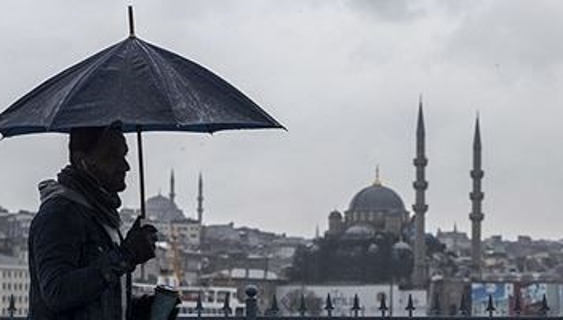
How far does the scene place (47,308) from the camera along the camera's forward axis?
7102mm

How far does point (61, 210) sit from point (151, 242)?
1.44 feet

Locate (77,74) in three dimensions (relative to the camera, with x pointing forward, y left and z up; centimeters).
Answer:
(784, 97, 41)

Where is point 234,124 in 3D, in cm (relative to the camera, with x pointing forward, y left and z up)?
(788, 23, 17)

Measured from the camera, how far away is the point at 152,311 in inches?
295

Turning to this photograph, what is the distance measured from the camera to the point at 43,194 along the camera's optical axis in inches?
289

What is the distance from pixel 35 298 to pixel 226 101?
141 centimetres

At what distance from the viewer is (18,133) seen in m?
7.99

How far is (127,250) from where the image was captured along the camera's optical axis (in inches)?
276

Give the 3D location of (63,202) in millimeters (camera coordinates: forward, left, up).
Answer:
(7160, 958, -189)

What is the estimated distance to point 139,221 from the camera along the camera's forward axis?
7186 millimetres

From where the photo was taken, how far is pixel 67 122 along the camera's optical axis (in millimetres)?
7273

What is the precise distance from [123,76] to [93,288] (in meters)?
1.19

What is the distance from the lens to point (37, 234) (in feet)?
23.5

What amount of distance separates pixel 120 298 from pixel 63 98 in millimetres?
962

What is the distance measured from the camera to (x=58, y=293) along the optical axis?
23.0ft
